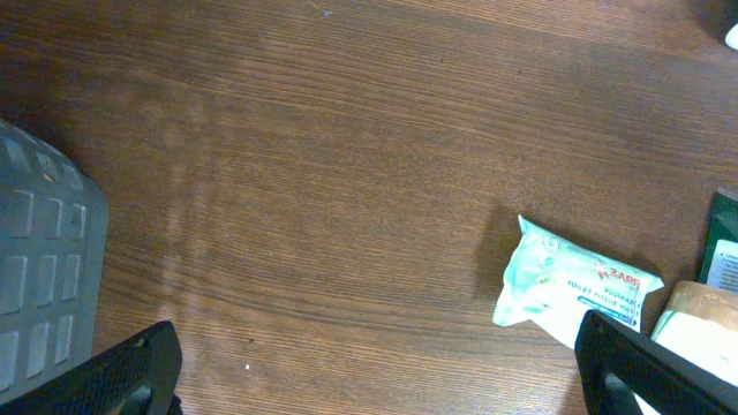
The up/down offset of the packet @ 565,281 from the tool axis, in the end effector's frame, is 0.09 m down.
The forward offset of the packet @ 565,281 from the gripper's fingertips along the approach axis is 0.14 m.
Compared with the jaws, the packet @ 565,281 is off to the right.
